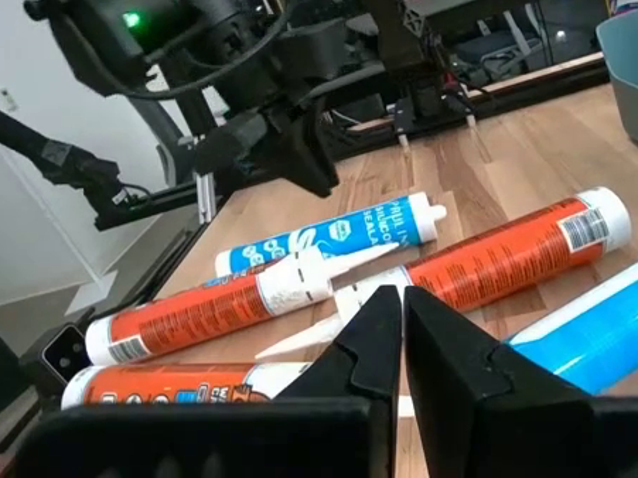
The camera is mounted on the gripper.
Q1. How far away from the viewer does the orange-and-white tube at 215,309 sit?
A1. Around 40.8 cm.

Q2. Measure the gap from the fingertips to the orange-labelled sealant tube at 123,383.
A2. Around 31.0 cm.

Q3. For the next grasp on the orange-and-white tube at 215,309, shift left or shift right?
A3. Left.

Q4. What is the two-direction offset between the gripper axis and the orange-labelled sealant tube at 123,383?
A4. Left by 18.7 cm and down by 17.2 cm.

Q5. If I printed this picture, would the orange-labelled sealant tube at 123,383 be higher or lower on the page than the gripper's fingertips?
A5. Lower.

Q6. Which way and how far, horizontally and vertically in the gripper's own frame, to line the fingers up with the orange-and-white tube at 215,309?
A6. Left by 14.1 cm and down by 15.8 cm.

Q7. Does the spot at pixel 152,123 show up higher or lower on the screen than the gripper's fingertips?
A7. Higher.

